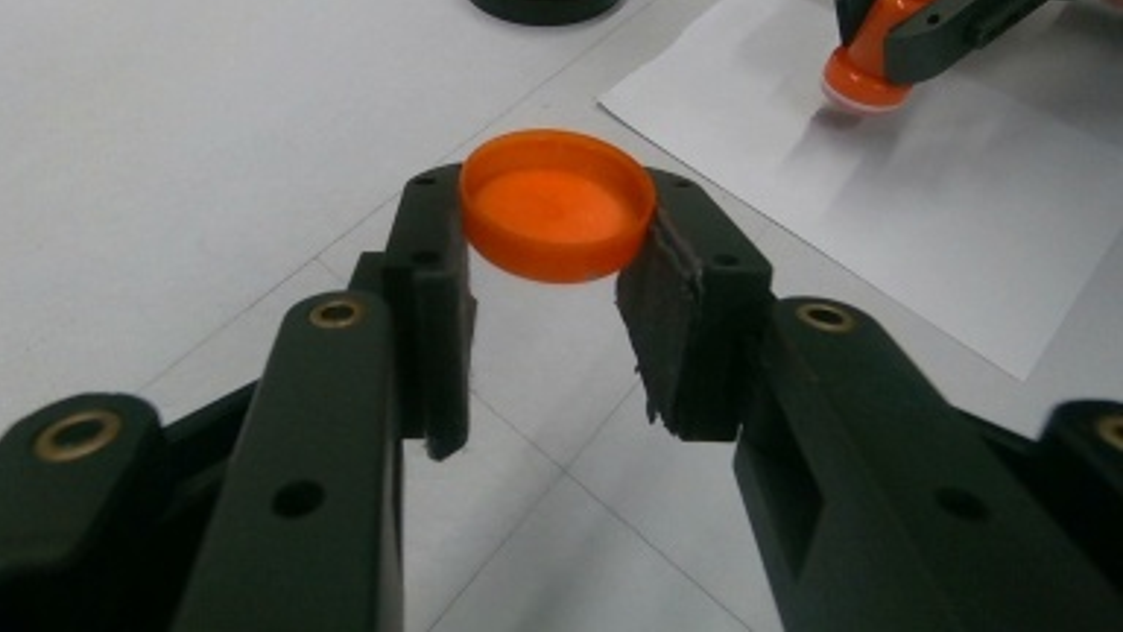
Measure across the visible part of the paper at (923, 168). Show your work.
Physical size ≈ 15.1 cm
Edge pixels: (697, 23), (1090, 276)
Size in the image = √((1090 - 697)² + (276 - 23)²) = 467 px
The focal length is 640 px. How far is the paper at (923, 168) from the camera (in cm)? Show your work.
Distance = focal length · physical size / size in the image = 640 · 15.1 / 467 = 20.7 cm
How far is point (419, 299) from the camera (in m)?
0.077
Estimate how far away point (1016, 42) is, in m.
0.242
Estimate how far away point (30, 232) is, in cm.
18.8
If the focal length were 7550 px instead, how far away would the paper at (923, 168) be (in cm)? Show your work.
Distance = focal length · physical size / size in the image = 7550 · 15.1 / 467 = 244.1 cm
